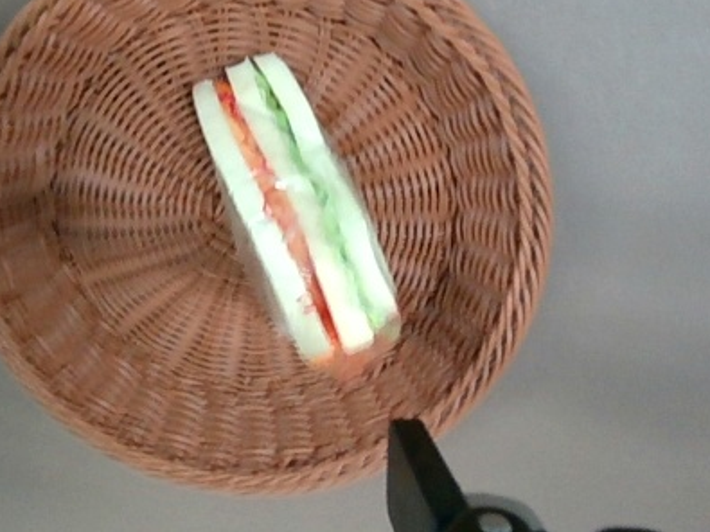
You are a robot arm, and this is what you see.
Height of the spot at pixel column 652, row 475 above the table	0.000m
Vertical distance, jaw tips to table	0.231m
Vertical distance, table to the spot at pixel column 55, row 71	0.030m
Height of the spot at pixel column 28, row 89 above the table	0.038m
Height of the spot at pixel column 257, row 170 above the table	0.082m
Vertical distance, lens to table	0.375m
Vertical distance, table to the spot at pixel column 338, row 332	0.129m
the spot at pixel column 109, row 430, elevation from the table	0.049m
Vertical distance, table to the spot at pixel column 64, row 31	0.041m
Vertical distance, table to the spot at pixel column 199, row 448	0.042m
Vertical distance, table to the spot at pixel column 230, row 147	0.070m
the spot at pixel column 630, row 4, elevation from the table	0.000m
